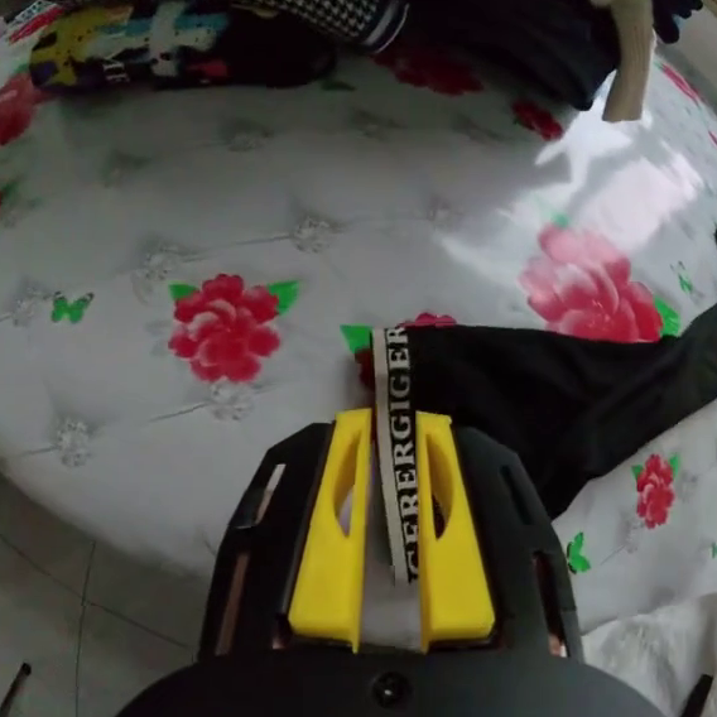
Pixel (402,314) appears at a camera distance of 31.1 centimetres.
Pixel (189,173) appears at a camera distance of 31.2 centimetres.
Pixel (244,203) appears at a camera distance of 31.2 centimetres.
Pixel (114,378) appears at a camera distance of 25.3 centimetres.
Pixel (225,367) appears at a camera distance of 27.3 centimetres.
Pixel (326,173) appears at a camera distance of 33.5 centimetres.
Pixel (181,533) and pixel (326,173) sit about 34.5 centimetres from each other.
The camera is separated from pixel (181,533) by 23.3 centimetres.
